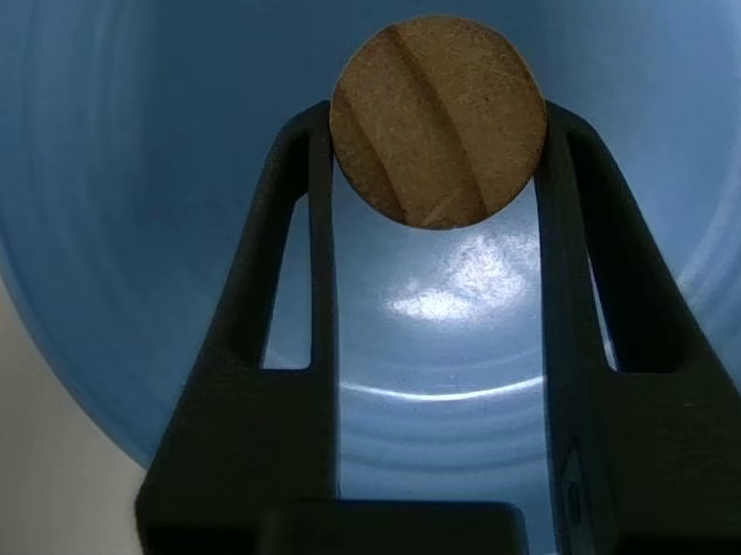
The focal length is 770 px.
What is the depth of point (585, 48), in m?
0.18
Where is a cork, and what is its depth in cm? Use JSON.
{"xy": [435, 111], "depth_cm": 11.4}
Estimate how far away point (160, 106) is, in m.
0.18
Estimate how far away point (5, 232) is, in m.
0.17
